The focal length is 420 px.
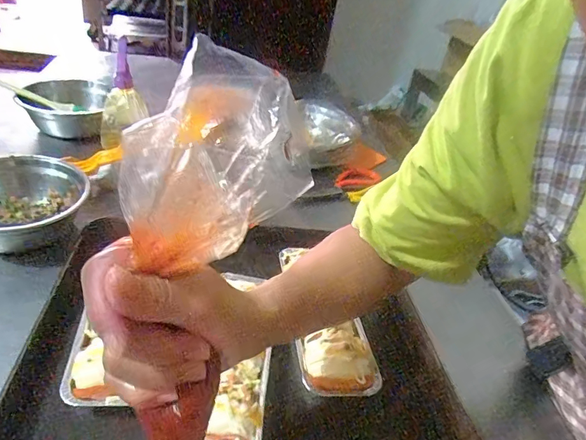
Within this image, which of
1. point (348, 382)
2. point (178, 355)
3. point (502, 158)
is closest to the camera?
point (178, 355)

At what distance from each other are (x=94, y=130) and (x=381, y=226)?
22.91 inches

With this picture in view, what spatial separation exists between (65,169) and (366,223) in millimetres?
436

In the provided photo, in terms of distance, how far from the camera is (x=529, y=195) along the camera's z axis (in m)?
0.28

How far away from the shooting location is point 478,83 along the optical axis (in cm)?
26.2

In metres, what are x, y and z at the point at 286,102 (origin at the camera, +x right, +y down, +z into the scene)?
(-0.004, -0.058, 0.209)

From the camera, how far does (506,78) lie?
24.8 centimetres

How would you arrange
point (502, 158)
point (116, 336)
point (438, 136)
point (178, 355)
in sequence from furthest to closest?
point (438, 136)
point (502, 158)
point (178, 355)
point (116, 336)

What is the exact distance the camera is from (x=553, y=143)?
0.25m

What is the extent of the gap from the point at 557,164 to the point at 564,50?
6.1 centimetres

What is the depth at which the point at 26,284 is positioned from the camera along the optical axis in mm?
447

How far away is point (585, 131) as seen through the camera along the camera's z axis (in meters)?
0.23

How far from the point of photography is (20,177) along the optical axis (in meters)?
0.54

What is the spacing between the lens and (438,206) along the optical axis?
318 mm

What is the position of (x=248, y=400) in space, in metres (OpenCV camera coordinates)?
(-0.038, 0.151, 0.350)

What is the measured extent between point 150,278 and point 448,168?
0.22 m

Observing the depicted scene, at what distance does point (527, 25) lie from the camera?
9.35 inches

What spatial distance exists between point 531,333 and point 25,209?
66.2 centimetres

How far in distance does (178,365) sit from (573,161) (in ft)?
0.78

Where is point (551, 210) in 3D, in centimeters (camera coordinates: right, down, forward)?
(15.3, -0.6, 26.3)

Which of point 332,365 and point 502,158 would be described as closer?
point 502,158

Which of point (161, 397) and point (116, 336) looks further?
point (161, 397)

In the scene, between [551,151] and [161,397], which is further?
[551,151]
